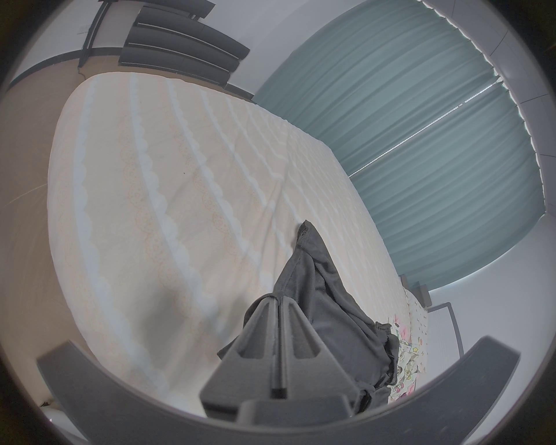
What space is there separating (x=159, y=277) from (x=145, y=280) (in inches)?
0.48

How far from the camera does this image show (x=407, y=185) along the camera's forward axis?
1.159 m

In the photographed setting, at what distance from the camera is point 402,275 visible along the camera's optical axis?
4.679 feet

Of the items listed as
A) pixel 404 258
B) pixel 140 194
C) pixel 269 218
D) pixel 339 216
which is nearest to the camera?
pixel 140 194

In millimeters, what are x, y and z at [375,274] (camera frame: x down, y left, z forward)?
(217, -407, 537)

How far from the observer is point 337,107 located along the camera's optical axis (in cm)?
128.0

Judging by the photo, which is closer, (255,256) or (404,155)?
(255,256)

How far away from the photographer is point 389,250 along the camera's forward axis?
1.435 meters

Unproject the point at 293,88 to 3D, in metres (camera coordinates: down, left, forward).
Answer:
(-1.615, -0.193, 1.433)

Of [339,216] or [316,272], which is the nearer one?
[316,272]

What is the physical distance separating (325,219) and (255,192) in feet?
0.737

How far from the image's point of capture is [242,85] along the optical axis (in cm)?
146.8

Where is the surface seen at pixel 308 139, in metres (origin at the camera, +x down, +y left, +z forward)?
(-0.449, -0.171, 0.749)

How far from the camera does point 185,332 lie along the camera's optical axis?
9.8 cm

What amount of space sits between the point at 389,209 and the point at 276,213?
5.197 ft

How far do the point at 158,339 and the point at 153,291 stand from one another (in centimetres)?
4.1

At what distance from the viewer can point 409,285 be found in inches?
54.95

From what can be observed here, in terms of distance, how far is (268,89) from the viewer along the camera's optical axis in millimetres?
1583

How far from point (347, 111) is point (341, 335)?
5.887 ft

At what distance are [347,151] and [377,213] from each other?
2.402ft

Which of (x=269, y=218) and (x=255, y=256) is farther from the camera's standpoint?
(x=269, y=218)

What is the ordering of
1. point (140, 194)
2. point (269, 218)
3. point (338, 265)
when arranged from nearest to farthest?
point (140, 194), point (269, 218), point (338, 265)

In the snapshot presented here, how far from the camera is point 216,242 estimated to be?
0.159 meters
